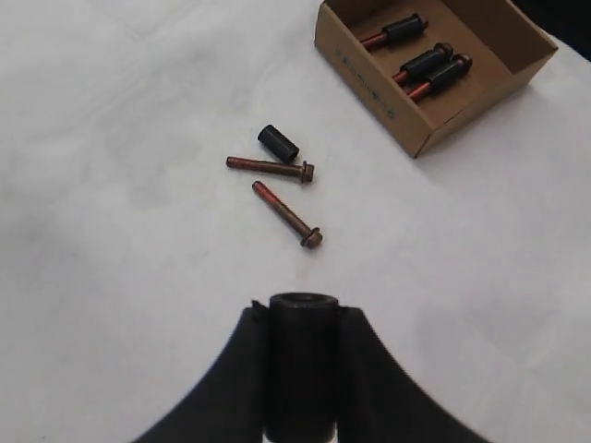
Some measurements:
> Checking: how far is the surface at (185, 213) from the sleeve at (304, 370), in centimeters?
27.8 centimeters
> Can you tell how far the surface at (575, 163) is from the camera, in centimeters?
40.5 centimeters
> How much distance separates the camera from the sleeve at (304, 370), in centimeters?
10.1 centimeters
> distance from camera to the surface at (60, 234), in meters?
0.348 meters
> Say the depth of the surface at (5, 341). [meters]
0.320 meters
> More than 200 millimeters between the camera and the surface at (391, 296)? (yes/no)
yes
